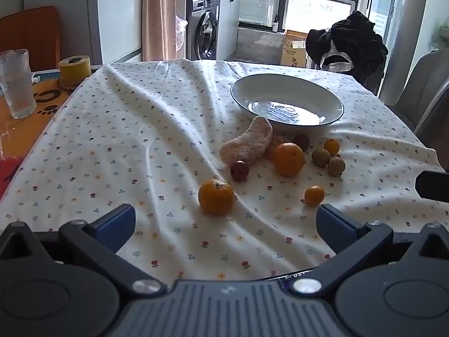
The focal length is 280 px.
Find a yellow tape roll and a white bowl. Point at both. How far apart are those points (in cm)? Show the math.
Yellow tape roll: pixel (75, 68), depth ≈ 56.3 cm
White bowl: pixel (288, 101), depth ≈ 53.7 cm
Offset in the image plane ≈ 49.0 cm
Depth offset = 56.3 − 53.7 = 2.6 cm
Distance = √(offset in the image plane² + depth offset²) = √(49.0² + 2.6²) = 49.1 cm
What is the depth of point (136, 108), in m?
0.482
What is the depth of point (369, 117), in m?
0.531
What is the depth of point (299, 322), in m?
0.047
